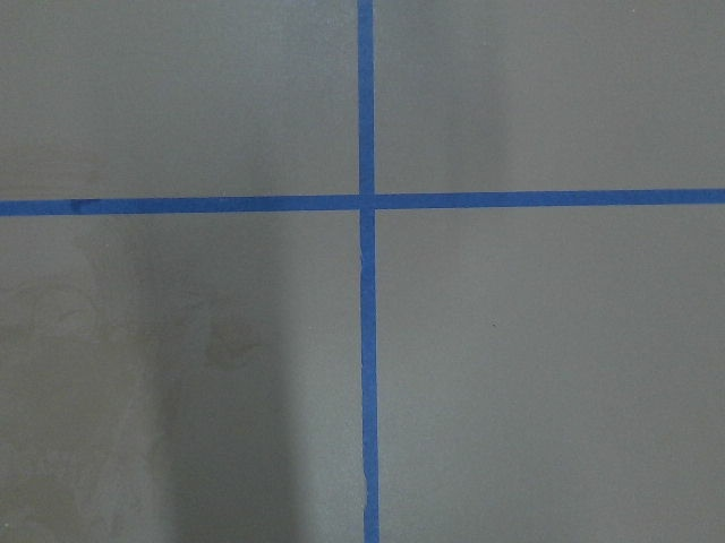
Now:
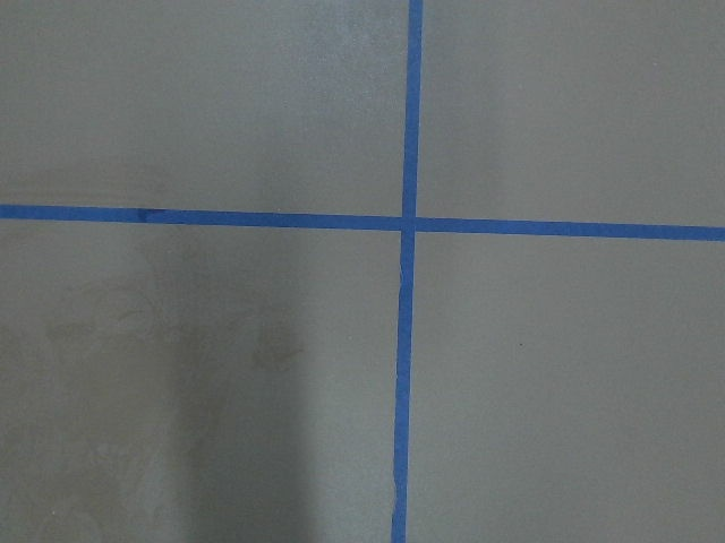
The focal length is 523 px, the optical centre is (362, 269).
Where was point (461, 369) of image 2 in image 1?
[430, 355]
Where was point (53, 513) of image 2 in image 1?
[6, 525]
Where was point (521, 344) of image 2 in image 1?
[493, 325]
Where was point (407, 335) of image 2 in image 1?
[370, 322]
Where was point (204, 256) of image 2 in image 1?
[146, 247]
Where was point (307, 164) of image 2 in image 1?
[253, 141]
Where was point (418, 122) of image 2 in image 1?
[372, 89]
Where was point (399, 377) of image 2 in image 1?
[364, 366]
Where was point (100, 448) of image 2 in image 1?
[50, 457]
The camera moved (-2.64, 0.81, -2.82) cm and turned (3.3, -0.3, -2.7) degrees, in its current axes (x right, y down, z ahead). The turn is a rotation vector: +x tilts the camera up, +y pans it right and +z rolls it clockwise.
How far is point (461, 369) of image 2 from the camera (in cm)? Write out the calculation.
Match in image 1: (430, 355)
Lens distortion: small
Corrected for the turn = (430, 355) rotated by (-3.3, 0.3, 2.7) degrees = (429, 390)
Shift in x = 429 − 461 = -32 px
Pixels from centre = 429 − 362 = 67 px
Depth = (focal length × move right − pixels from centre × move ahead) ÷ shift = (523 × (-2.64) − 67 × (-2.82)) ÷ (-32) = (-1380.72 − (-188.94)) ÷ (-32) = -1191.78 ÷ (-32) = 37.2 cm
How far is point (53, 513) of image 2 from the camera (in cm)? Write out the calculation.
Match in image 1: (6, 525)
Lens distortion: small
Corrected for the turn = (6, 525) rotated by (-3.3, 0.3, 2.7) degrees = (-13, 545)
Shift in x = -13 − 53 = -66 px
Pixels from centre = -13 − 362 = -375 px
Depth = (focal length × move right − pixels from centre × move ahead) ÷ shift = (523 × (-2.64) − (-375) × (-2.82)) ÷ (-66) = (-1380.72 − 1057.5) ÷ (-66) = -2438.22 ÷ (-66) = 36.9 cm
